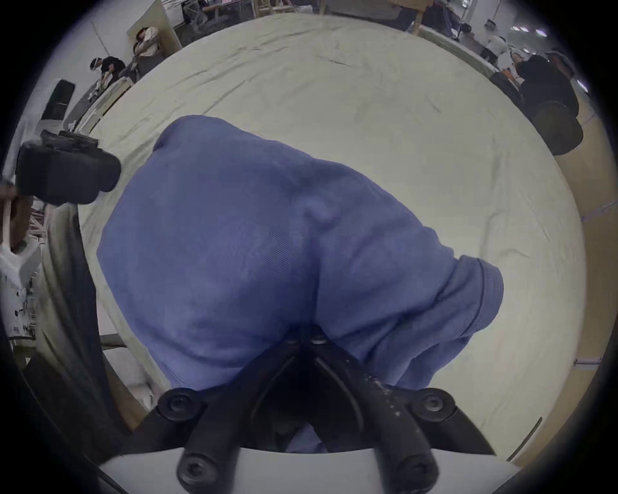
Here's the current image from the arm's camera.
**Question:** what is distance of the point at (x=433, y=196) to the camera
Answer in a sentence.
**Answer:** The range from the camera to the point at (x=433, y=196) is 4.6 in.

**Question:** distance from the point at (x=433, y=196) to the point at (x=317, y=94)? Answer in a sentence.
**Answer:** The segment joining the point at (x=433, y=196) and the point at (x=317, y=94) has a length of 5.8 in.

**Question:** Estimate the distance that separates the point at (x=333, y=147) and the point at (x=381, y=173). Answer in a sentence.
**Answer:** The segment joining the point at (x=333, y=147) and the point at (x=381, y=173) has a length of 1.6 in.

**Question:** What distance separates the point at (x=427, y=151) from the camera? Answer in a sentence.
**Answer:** The picture puts the point at (x=427, y=151) at a depth of 4.9 in.

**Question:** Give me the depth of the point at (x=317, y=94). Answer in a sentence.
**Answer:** The picture puts the point at (x=317, y=94) at a depth of 5.7 in.

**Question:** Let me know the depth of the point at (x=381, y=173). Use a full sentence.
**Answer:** The camera's distance to the point at (x=381, y=173) comes out to 4.7 in.

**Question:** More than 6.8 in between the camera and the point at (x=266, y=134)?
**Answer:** no

